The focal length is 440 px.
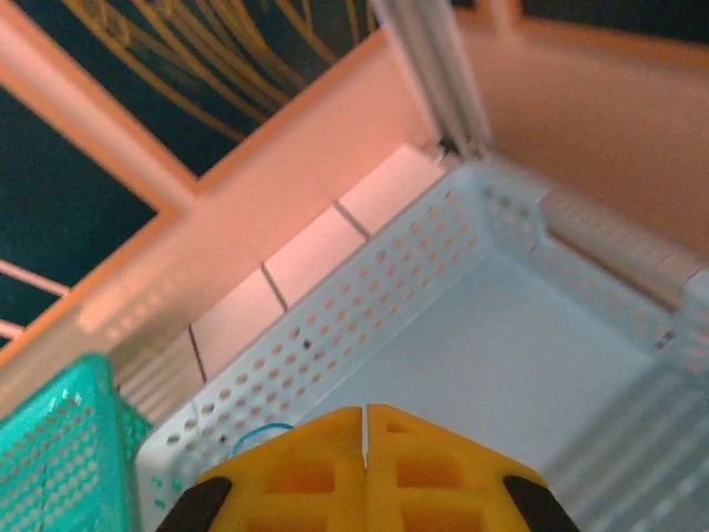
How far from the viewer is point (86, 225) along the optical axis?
1.165 ft

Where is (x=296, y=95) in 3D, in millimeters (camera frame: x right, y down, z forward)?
(-50, -150, 375)

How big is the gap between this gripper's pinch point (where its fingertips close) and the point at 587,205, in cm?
18.4

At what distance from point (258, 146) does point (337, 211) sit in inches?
4.01

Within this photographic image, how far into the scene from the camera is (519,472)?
2.52 inches

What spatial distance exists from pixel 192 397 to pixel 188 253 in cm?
17.3

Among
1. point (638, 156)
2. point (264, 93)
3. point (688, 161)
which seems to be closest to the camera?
point (688, 161)

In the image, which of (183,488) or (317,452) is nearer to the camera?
(317,452)

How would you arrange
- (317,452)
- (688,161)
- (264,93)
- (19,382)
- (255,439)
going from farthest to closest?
1. (19,382)
2. (264,93)
3. (255,439)
4. (688,161)
5. (317,452)

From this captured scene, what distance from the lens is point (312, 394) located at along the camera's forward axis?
1.046ft

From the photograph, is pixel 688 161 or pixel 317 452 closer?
pixel 317 452

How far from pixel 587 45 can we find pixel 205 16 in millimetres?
258

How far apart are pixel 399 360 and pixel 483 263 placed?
0.309 ft

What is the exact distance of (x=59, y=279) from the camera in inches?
14.52

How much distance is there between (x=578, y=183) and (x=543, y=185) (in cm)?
14.7

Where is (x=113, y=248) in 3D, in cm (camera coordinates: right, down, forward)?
(-20.8, -1.9, 37.5)

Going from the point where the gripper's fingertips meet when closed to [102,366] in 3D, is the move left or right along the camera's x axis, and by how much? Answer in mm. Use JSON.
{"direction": "left", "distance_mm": 179}

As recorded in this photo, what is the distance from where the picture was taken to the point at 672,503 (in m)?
0.204

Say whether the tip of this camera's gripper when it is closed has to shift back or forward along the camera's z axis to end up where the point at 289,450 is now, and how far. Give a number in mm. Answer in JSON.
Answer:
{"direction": "back", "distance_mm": 21}

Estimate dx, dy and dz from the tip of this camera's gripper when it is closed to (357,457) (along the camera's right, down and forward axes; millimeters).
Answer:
(-2, -5, -24)

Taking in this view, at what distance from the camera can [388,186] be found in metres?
0.428

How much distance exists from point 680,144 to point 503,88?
0.151m

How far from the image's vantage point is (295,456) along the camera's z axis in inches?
2.81

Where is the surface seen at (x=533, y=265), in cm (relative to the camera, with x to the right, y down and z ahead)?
(12.1, -0.4, 29.4)

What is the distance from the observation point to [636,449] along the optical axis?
0.221 m

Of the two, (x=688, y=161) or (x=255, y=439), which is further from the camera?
(x=255, y=439)

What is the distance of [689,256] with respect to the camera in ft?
0.602
